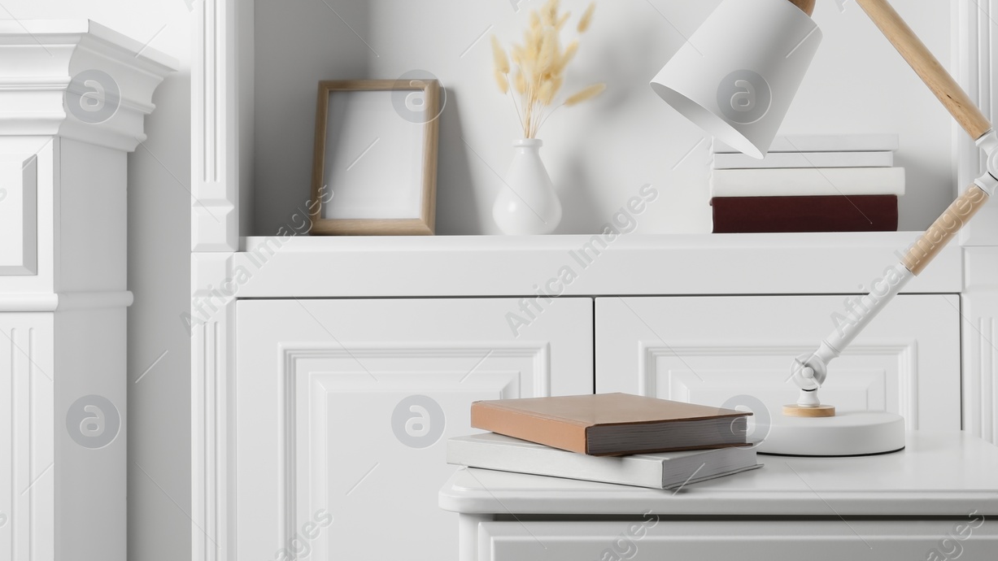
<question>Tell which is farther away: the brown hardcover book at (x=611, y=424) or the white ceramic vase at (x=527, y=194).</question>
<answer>the white ceramic vase</answer>
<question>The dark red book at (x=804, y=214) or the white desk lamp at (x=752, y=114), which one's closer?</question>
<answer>the white desk lamp</answer>
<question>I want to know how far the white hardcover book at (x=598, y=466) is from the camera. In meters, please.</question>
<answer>1.010 m</answer>
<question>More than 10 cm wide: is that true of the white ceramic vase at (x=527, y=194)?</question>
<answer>no</answer>
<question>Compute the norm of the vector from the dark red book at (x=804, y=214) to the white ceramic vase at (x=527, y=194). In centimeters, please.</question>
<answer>29.0 cm</answer>
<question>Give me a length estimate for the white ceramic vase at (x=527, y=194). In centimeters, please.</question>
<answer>10.0 cm</answer>
